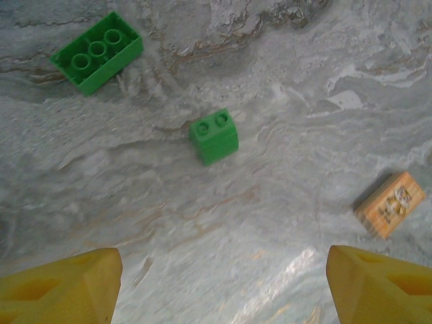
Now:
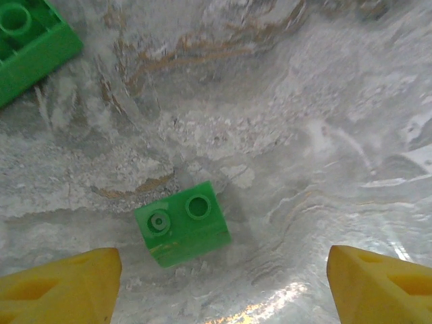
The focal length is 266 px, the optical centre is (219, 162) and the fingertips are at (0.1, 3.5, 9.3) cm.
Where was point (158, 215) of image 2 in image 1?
[203, 124]
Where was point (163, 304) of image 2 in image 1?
[203, 189]
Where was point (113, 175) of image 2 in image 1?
[166, 120]
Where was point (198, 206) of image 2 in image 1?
[222, 119]
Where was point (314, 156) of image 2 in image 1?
[277, 102]
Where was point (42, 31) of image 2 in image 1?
[126, 42]
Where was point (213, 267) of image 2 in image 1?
[229, 166]
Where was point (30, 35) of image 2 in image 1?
[121, 44]
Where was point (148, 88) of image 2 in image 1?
[181, 71]
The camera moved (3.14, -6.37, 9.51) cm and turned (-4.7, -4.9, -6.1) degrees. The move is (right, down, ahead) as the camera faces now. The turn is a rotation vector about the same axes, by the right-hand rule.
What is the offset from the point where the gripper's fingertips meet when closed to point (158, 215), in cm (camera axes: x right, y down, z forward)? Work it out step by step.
In image 1: (203, 124)
Lens distortion: small
With the camera's turn undone = (203, 124) rotated by (4.7, 4.9, 6.1) degrees = (231, 101)
Shift in y = 101 - 215 = -114 px
Pixels from centre = 101 - 162 = -61 px
Depth = (focal length * move down - pixels from centre * move ahead) / shift = (266 * (-6.37) - (-61) * 9.51) / (-114) = (-1694.42 - (-580.11)) / (-114) = -1114.31 / (-114) = 9.8 cm
Right of the camera = (x - centre x) * depth / focal length = (158 - 219) * 9.8 / 266 = -2.2 cm
Down from the camera = (y - centre y) * depth / focal length = (215 - 162) * 9.8 / 266 = 2.0 cm
From the fingertips = (right, down, depth) - fingertips = (-2.2, 2.0, 9.8) - (0.1, 3.5, 9.3) = (-2.3, -1.5, 0.5) cm
Between the fingers? maybe
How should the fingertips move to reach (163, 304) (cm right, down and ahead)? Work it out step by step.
In image 1: (203, 189)
Lens distortion: small
With the camera's turn undone = (203, 189) rotated by (4.7, 4.9, 6.1) degrees = (224, 166)
Shift in y = 166 - 304 = -138 px
Pixels from centre = 166 - 162 = 4 px
Depth = (focal length * move down - pixels from centre * move ahead) / shift = (266 * (-6.37) - 4 * 9.51) / (-138) = (-1694.42 - 38.04) / (-138) = -1732.46 / (-138) = 12.6 cm
Right of the camera = (x - centre x) * depth / focal length = (163 - 219) * 12.6 / 266 = -2.7 cm
Down from the camera = (y - centre y) * depth / focal length = (304 - 162) * 12.6 / 266 = 6.7 cm
From the fingertips = (right, down, depth) - fingertips = (-2.7, 6.7, 12.6) - (0.1, 3.5, 9.3) = (-2.8, 3.2, 3.3) cm
Between the fingers? no
